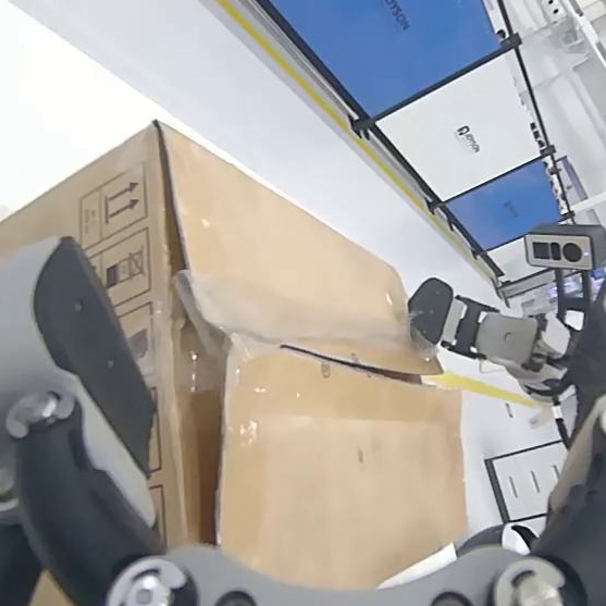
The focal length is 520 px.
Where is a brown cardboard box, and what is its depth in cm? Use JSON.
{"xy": [338, 485], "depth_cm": 26.8}
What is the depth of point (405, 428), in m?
0.35
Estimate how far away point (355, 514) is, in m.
0.28
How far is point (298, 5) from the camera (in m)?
2.58
